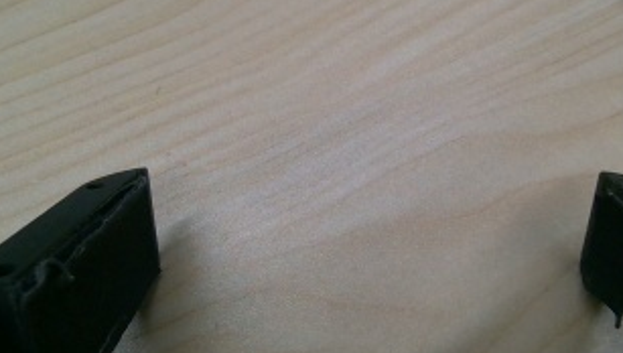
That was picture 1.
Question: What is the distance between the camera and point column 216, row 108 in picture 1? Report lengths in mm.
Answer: 139

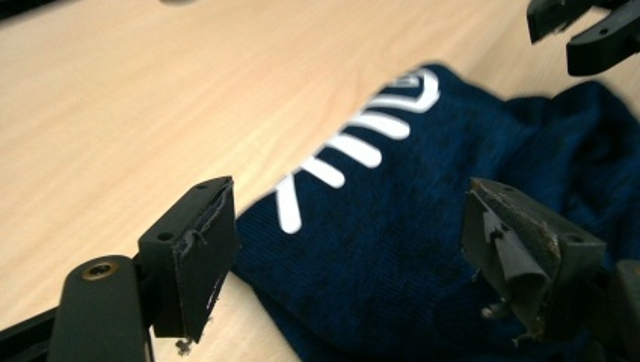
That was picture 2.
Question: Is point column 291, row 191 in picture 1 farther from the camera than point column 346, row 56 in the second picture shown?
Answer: No

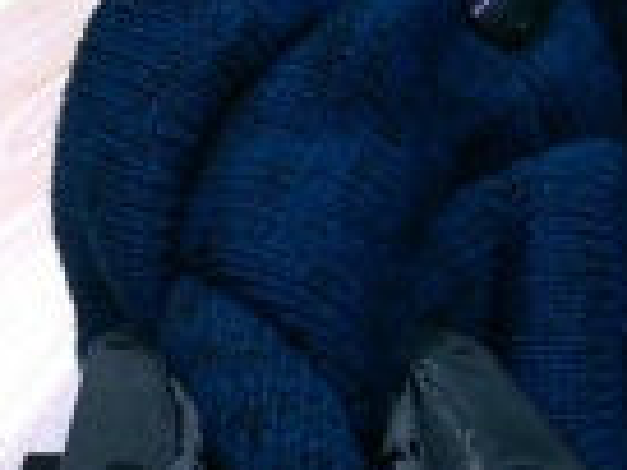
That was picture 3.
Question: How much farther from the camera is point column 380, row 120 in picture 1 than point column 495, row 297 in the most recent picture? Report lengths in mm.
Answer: 34

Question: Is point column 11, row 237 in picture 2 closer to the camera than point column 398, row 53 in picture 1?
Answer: No

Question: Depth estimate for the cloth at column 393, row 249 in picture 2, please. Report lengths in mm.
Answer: 161

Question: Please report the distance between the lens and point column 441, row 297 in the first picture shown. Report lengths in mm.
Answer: 115

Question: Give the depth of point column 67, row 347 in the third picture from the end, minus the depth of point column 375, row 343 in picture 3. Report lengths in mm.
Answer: -22

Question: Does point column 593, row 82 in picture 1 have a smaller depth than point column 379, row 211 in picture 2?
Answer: Yes

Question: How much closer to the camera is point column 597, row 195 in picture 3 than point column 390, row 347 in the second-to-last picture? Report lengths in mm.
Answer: 41

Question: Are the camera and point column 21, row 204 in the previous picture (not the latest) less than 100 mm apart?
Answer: No

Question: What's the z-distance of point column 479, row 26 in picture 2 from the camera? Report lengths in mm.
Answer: 309

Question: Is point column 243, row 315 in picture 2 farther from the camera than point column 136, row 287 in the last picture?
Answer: Yes

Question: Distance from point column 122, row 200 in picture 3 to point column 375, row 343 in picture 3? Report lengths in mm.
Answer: 27

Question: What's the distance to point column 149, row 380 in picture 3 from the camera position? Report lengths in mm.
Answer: 88

